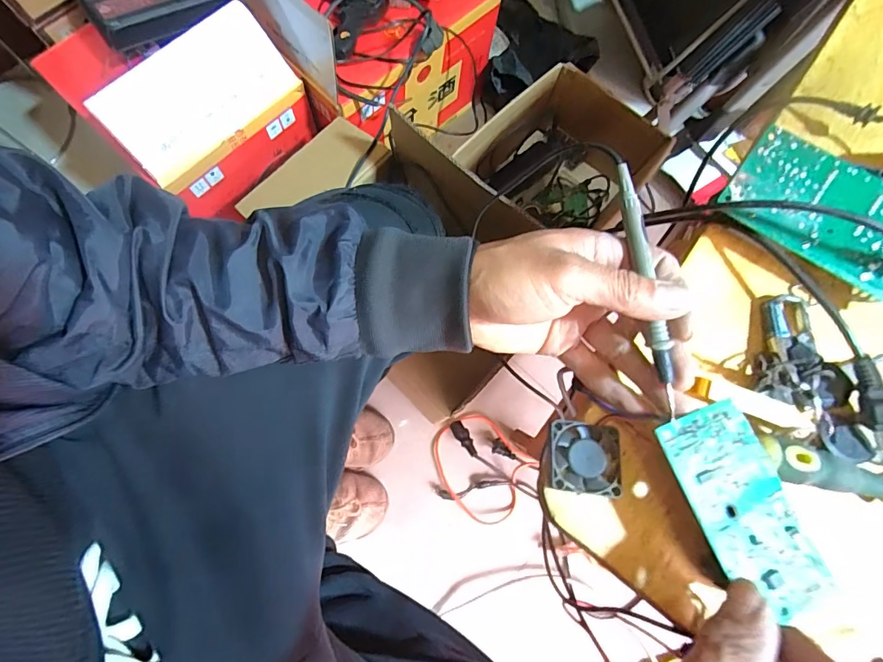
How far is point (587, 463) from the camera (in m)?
0.263
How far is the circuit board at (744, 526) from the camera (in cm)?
22.8
